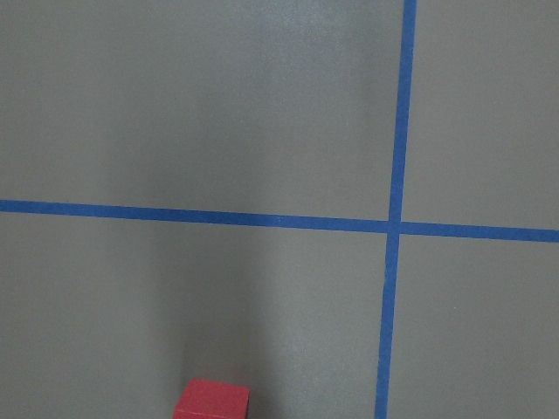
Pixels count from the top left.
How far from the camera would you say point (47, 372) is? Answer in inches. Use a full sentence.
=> Along the camera's viewing axis, point (47, 372) is 13.6 in out.
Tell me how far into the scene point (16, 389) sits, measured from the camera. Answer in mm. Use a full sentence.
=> Point (16, 389) sits 346 mm from the camera.
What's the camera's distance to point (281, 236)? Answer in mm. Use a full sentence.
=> The depth of point (281, 236) is 334 mm.
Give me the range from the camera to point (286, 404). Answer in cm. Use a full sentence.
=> The z-distance from the camera to point (286, 404) is 34.1 cm.
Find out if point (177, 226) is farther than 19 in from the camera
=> no
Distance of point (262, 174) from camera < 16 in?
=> yes
